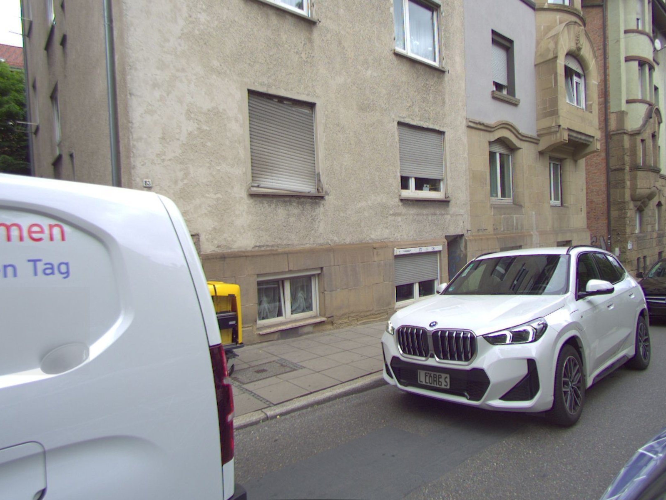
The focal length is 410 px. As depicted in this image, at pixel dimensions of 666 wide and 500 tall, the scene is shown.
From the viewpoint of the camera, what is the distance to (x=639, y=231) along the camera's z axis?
2154 cm

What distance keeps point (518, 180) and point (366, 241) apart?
7.38 metres

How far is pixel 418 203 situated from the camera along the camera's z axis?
9787 mm

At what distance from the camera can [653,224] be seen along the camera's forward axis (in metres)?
22.9

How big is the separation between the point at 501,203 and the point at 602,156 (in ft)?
40.4

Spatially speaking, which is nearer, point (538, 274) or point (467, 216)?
point (538, 274)

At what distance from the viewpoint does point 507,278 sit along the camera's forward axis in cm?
610

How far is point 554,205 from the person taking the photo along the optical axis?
1482cm

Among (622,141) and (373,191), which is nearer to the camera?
(373,191)

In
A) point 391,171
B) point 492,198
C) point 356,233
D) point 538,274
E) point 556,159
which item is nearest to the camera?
point 538,274

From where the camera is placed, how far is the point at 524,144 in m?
13.4

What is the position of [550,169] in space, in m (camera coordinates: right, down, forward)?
(7.67, -2.71, 14.68)

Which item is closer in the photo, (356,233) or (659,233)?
(356,233)

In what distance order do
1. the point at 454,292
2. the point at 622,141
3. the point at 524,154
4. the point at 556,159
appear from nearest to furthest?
the point at 454,292, the point at 524,154, the point at 556,159, the point at 622,141

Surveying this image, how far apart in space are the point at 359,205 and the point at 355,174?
62 cm

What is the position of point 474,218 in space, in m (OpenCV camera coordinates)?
(3.89, -0.84, 11.42)

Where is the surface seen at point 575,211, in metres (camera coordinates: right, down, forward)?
(9.32, -1.42, 16.11)

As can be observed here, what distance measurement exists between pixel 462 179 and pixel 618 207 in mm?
14157

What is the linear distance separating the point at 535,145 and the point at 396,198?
7.38m

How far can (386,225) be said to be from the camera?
29.7 feet

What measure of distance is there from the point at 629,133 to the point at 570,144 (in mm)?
7104

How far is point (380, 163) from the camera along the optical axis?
8922 millimetres

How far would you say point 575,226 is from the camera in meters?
16.1
